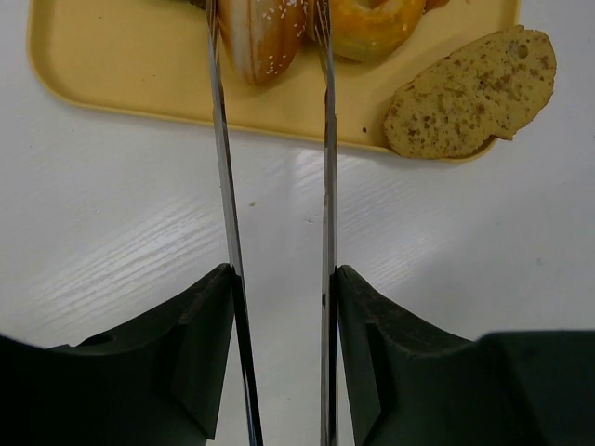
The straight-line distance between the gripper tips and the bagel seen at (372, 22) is 15.4 cm.
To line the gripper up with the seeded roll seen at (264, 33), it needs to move 1.3 cm to the left.
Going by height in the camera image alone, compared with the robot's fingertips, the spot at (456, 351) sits lower.
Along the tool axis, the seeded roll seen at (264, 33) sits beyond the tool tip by 11.9 cm.
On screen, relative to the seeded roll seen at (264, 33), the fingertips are lower.
